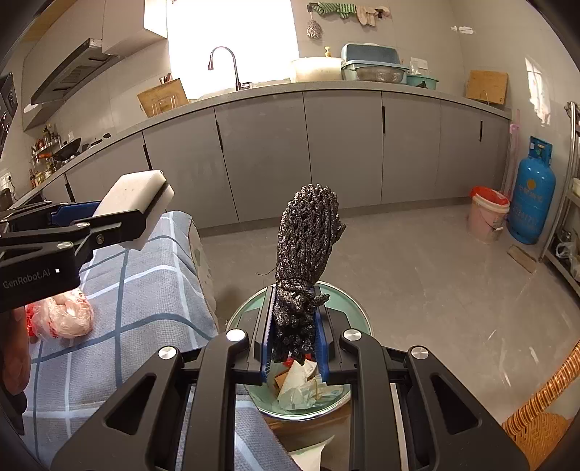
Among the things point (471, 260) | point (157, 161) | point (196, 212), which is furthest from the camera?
point (196, 212)

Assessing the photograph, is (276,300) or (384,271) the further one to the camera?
(384,271)

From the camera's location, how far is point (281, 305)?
101 millimetres

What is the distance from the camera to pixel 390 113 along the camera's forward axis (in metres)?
0.947

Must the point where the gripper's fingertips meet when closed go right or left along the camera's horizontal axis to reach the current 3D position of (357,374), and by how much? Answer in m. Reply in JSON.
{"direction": "right", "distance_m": 0.019}

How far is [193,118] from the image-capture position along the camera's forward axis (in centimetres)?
90.8

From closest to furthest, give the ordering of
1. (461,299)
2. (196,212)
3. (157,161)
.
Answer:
1. (461,299)
2. (157,161)
3. (196,212)

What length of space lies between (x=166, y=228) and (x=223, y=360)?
0.429m

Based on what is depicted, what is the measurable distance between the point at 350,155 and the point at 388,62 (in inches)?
31.78

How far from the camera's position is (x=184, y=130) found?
93.7cm

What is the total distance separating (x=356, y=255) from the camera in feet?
3.354

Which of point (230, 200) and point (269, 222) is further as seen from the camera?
point (269, 222)

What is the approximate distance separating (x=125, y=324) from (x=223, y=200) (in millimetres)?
1030

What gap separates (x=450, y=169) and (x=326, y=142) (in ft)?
2.789

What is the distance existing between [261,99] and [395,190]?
0.890m

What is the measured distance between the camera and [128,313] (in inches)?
8.68

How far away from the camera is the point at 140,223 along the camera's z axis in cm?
11.9

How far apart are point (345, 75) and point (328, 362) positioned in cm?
136.7

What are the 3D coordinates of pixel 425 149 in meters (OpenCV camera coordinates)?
(0.780, -0.514, 1.054)

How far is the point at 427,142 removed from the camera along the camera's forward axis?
3.380ft

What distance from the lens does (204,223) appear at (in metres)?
1.241

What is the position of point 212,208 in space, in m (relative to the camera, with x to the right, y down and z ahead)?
(-0.436, -0.165, 1.194)

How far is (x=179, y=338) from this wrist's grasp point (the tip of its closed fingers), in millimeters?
158

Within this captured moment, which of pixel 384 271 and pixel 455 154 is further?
pixel 455 154

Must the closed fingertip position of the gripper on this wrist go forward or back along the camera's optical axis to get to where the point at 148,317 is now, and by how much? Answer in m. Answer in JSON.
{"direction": "forward", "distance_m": 0.085}

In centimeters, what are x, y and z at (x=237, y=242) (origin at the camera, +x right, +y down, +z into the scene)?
(-29.7, 2.5, 123.2)

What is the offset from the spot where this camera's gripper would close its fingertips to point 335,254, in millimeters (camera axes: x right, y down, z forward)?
(210, 41, 922)
